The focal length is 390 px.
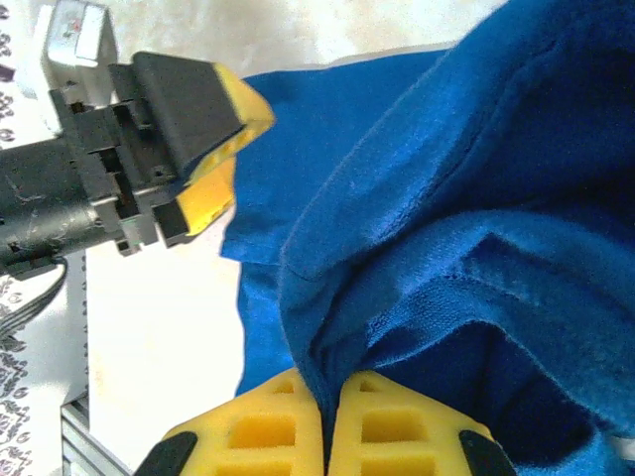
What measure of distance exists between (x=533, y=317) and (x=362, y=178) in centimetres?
5.0

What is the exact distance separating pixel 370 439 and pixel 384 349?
2.5 centimetres

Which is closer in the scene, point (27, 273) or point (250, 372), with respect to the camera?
point (27, 273)

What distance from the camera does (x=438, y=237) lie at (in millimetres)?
84

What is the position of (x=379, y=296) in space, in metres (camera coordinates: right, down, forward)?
(0.013, 0.012, 0.084)

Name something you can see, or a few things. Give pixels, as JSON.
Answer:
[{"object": "blue cloth", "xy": [446, 199]}]

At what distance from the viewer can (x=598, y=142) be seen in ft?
0.37

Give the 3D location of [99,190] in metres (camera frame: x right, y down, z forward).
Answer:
(-0.088, -0.021, 0.156)

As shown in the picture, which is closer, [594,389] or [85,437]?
[594,389]

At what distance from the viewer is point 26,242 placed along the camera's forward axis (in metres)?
0.17

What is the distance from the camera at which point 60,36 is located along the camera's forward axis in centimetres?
20.0

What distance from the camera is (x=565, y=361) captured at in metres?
0.09

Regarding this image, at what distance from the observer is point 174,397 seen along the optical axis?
0.35 meters

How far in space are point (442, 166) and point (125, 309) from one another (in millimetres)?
380

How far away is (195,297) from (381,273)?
26.1 cm

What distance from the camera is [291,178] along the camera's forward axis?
243 millimetres

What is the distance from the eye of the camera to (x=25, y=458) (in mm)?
475

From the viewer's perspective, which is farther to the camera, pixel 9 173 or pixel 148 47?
pixel 148 47
